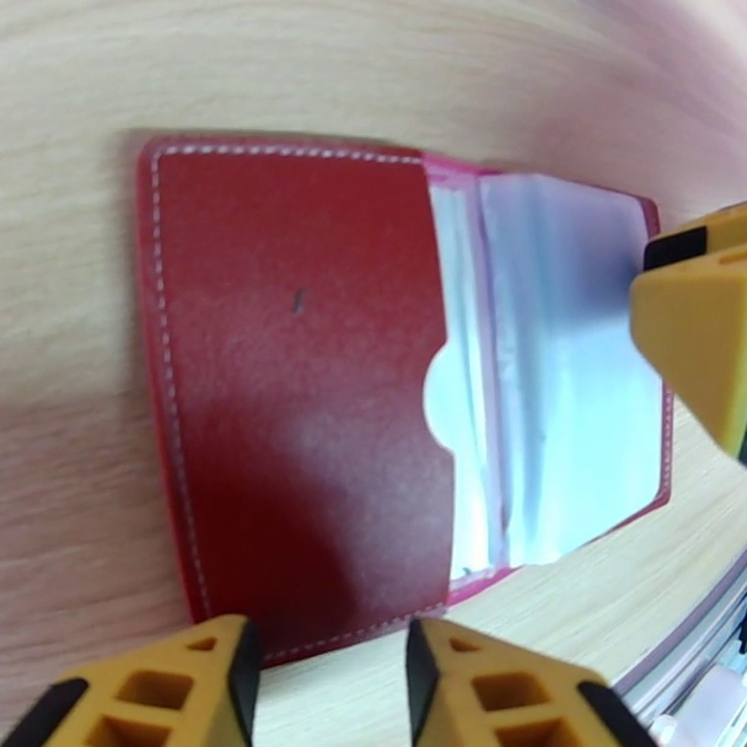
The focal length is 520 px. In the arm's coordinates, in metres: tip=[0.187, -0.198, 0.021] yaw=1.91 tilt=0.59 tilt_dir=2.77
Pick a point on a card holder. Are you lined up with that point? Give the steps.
Card holder: pixel (297, 407)
Spot straight below the gripper: (317, 616)
Error right in the picture ≈ -0.005 m
Error up in the picture ≈ 0.044 m
Picture right, in the arm's axes = (cos(yaw), sin(yaw)) = (cos(1.91), sin(1.91)) = (-0.333, 0.943)
Picture up, in the arm's axes = (-sin(yaw), cos(yaw)) = (-0.943, -0.333)
Move = error right × picture right + error up × picture up = -0.005 × (-0.333, 0.943) + 0.044 × (-0.943, -0.333) = (-0.040, -0.019) m
Goal = tip + move = (0.187, -0.198) + (-0.040, -0.019) = (0.147, -0.217) m
Length of the move = √((-0.040)² + (-0.019)²) = 0.044 m
Lined up (within 0.02 m)? 0.044 ≥ 0.02, so no
